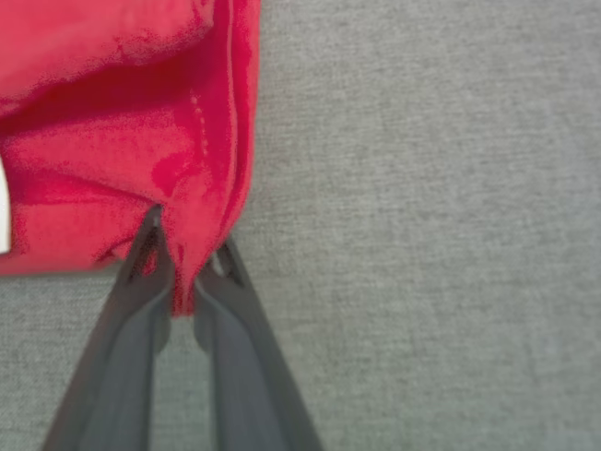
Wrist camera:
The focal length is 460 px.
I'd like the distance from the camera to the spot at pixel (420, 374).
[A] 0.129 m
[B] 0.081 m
A
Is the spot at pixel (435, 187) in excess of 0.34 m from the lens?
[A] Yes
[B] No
B
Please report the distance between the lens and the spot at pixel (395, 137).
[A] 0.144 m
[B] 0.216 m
A
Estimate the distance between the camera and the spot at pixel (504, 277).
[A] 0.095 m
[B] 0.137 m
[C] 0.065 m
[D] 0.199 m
B
